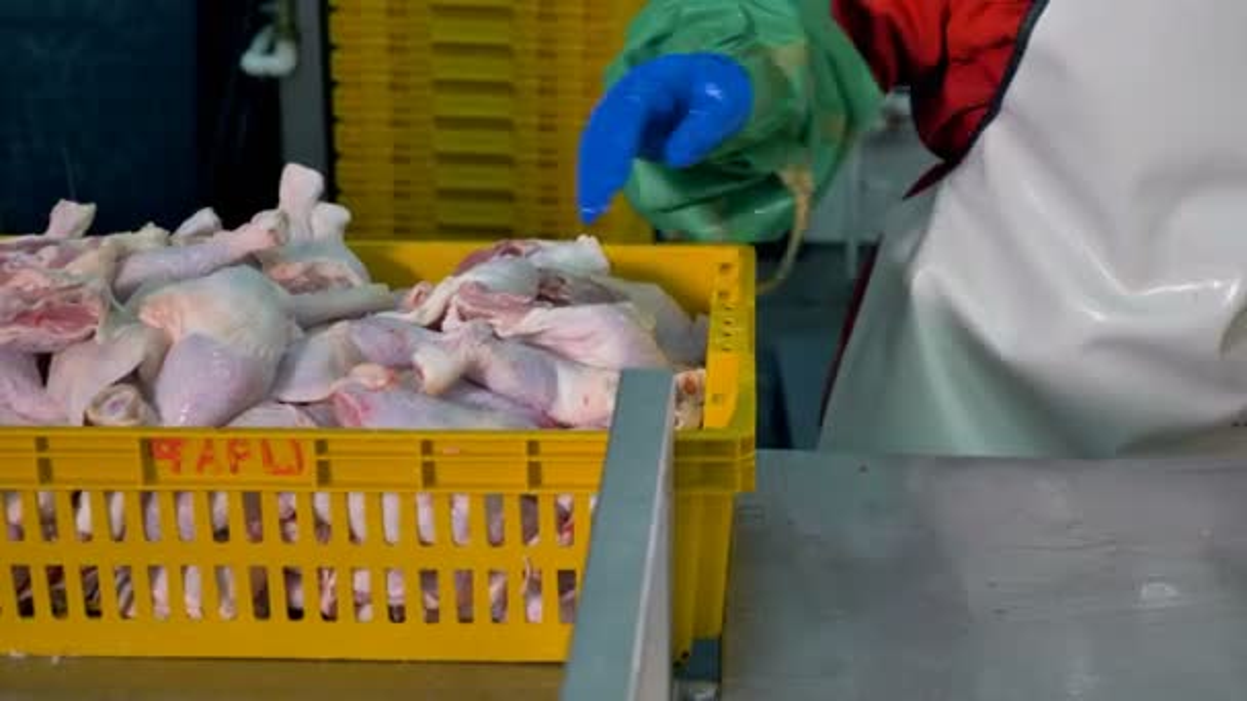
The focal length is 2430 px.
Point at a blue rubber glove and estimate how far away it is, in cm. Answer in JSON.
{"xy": [661, 121], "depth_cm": 198.2}
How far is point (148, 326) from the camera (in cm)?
182.2
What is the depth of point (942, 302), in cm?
234.6
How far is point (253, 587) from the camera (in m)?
1.737
